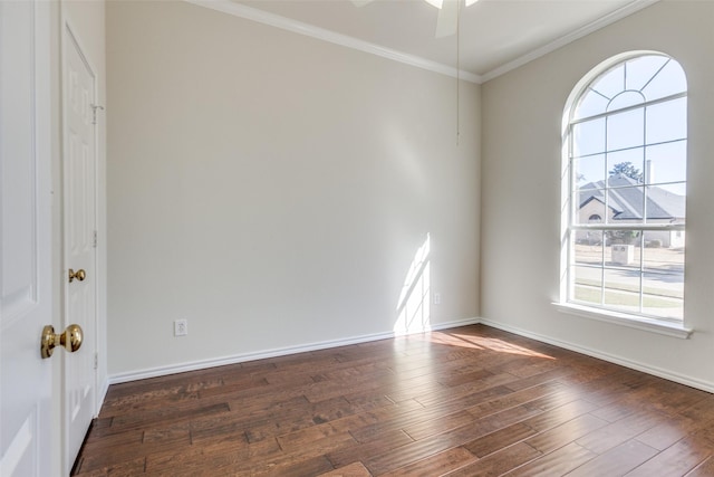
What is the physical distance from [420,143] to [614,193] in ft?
6.08

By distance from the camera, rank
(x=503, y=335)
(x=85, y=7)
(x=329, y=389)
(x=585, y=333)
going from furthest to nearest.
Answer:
(x=503, y=335) → (x=585, y=333) → (x=329, y=389) → (x=85, y=7)

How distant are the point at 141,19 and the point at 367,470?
328 centimetres

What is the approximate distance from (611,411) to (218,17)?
13.1ft

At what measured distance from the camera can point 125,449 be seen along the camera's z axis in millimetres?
1894

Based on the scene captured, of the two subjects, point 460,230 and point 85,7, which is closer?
point 85,7

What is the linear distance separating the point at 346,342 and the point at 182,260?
1659 mm

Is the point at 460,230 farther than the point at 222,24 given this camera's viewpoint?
Yes

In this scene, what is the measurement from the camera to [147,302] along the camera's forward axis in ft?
8.95

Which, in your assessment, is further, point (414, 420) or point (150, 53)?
point (150, 53)

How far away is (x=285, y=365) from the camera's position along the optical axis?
3.02 m

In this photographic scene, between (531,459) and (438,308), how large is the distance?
7.61 ft

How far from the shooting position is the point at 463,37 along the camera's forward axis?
11.2ft

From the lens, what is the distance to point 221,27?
2924 millimetres

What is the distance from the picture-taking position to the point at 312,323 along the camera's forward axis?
3.37 metres

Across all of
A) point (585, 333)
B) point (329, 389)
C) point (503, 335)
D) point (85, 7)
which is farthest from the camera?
point (503, 335)

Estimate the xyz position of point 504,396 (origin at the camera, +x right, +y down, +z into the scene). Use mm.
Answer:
(1018, 1084, 2510)

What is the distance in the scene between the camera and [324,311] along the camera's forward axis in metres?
3.42

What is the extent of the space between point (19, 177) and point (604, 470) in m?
2.42

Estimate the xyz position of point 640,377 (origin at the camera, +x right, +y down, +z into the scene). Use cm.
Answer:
(219, 107, 280)

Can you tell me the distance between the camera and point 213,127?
9.55 feet

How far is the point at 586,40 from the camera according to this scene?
10.7 ft

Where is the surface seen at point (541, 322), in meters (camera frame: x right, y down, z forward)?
(1.87, 0.85, 3.70)
